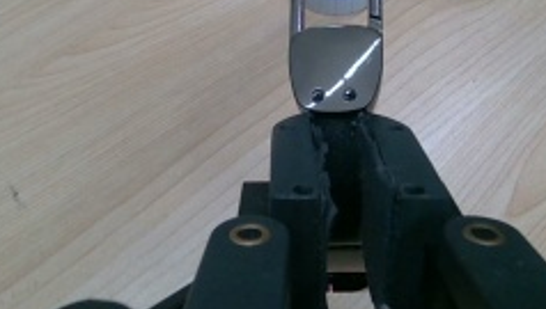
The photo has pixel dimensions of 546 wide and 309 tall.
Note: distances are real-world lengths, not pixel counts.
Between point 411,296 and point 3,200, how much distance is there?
243mm

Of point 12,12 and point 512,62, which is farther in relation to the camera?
point 12,12

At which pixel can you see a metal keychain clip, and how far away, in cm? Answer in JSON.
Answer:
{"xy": [336, 35], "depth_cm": 12.7}

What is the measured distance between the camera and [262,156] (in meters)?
0.262

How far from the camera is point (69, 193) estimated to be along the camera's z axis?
0.262 meters

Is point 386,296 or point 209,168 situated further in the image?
point 209,168

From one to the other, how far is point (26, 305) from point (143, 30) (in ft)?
0.538

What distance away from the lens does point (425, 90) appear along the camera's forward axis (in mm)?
270

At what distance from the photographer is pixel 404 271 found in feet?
0.268

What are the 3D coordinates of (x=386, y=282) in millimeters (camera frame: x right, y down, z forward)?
(19, 21, 83)

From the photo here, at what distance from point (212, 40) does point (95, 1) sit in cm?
8.5

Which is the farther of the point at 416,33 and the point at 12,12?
the point at 12,12

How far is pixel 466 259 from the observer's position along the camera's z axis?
0.067 meters

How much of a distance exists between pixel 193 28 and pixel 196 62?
0.026 metres

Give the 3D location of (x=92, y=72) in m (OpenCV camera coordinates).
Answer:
(-0.106, -0.049, 0.293)

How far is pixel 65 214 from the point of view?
257 millimetres

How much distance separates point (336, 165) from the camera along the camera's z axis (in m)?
0.111

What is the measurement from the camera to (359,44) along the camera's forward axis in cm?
12.4
